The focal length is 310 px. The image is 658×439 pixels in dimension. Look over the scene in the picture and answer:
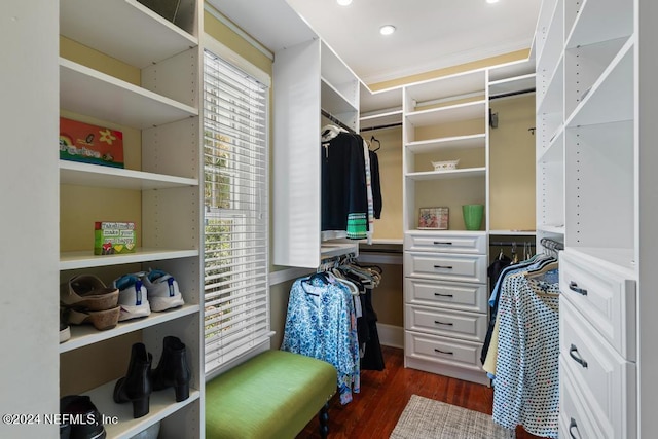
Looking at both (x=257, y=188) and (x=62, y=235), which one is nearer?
(x=62, y=235)

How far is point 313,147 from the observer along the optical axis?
6.70 feet

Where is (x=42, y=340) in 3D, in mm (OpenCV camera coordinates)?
(-734, 311, 785)

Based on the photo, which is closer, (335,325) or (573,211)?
(573,211)

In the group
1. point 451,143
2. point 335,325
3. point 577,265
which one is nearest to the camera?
point 577,265

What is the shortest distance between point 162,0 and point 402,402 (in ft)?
8.82

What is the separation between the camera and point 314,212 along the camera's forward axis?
204cm

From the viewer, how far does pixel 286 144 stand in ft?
7.06

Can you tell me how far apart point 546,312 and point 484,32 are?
2.20m

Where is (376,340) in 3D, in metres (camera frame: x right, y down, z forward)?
(0.37, 0.93, 2.35)

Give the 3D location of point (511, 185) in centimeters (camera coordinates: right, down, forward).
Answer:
(165, -31, 277)

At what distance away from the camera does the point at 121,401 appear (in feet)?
3.61

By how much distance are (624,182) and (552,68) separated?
1.18 metres

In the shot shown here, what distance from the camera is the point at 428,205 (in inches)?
122

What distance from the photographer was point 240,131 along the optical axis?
193 centimetres

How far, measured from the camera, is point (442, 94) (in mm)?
2936

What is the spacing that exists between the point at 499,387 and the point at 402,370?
1214 mm

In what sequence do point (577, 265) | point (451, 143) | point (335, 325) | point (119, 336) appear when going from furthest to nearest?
point (451, 143)
point (335, 325)
point (119, 336)
point (577, 265)

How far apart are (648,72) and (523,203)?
91.6 inches

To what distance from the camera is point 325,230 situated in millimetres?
2262

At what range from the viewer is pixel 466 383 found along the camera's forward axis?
2.50 metres

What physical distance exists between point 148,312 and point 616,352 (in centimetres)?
140
